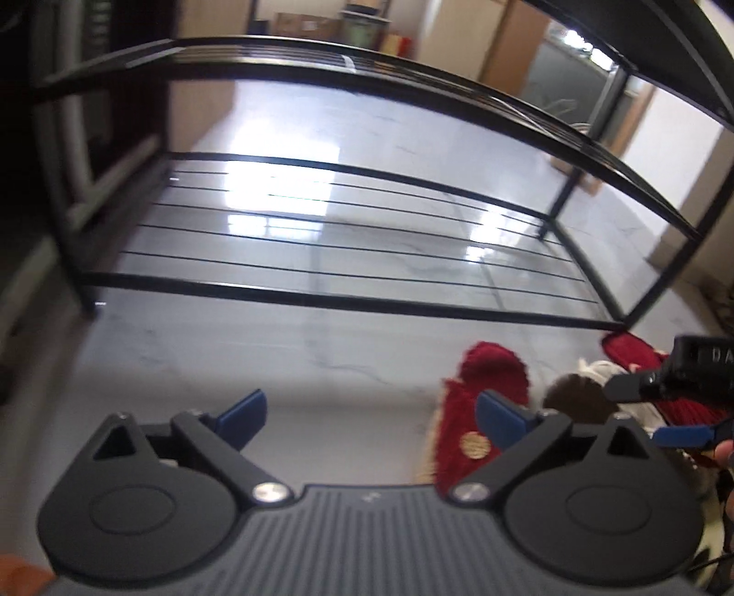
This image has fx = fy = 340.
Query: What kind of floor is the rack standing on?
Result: It stands on a pale, shiny, smooth floor that reflects the light.
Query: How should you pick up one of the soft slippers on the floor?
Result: Grip it gently by its edge and lift it slowly, keeping clear of the rack's metal bars.
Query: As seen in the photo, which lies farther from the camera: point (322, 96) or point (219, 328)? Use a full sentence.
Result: In terms of distance to the camera, between point (322, 96) and point (219, 328) the larger belongs to point (322, 96).
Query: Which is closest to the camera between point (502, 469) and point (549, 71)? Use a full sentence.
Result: Between point (549, 71) and point (502, 469), the nearer to the camera turns out to be point (502, 469).
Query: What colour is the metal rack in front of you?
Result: Black
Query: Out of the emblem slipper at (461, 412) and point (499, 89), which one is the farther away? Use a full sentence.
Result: Comparing point (499, 89) and the emblem slipper at (461, 412), the more distant object is point (499, 89).
